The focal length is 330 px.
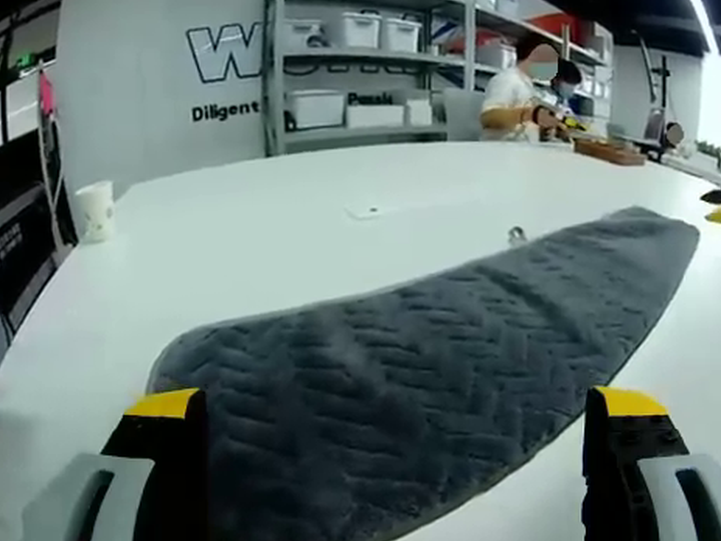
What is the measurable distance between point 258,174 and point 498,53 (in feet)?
9.29

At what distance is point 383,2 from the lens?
2.12 m

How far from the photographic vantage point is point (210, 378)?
181 mm

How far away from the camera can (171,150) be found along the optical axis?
2088mm

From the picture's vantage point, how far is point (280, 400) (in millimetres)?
171

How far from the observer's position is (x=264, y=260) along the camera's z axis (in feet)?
1.11

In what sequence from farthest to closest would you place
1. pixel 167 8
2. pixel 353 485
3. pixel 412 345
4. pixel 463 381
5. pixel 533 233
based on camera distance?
pixel 167 8
pixel 533 233
pixel 412 345
pixel 463 381
pixel 353 485

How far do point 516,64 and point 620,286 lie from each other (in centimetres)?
169.4

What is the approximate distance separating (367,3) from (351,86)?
31.39 inches

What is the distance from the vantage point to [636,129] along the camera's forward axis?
147.62 inches

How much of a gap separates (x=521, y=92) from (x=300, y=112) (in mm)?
1462

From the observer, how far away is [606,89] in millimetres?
3202

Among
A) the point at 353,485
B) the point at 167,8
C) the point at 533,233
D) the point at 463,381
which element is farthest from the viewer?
the point at 167,8

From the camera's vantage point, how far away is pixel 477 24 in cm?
243.2

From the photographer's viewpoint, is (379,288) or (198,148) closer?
(379,288)

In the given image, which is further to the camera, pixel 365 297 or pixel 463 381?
pixel 365 297

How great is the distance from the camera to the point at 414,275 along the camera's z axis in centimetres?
30.1

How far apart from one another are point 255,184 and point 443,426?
60.6 cm

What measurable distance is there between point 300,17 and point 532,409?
2.84 m

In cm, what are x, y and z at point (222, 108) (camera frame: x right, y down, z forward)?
(-108.3, -121.0, 214.6)

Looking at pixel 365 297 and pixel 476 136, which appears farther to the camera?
pixel 476 136

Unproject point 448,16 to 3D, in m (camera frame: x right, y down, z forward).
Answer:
(0.803, -2.483, 2.437)

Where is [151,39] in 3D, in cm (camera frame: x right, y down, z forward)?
(-159.9, -162.4, 159.8)
